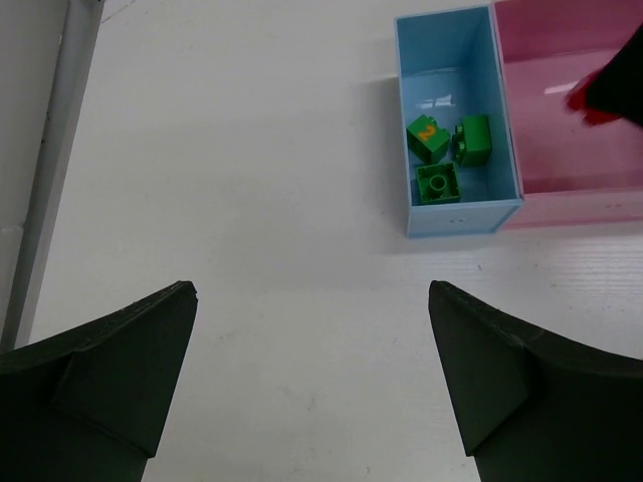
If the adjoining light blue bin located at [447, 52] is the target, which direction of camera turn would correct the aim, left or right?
right

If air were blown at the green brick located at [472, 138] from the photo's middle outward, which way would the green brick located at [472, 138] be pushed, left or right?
right

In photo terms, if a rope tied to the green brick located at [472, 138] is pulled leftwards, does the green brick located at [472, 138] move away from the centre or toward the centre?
toward the centre

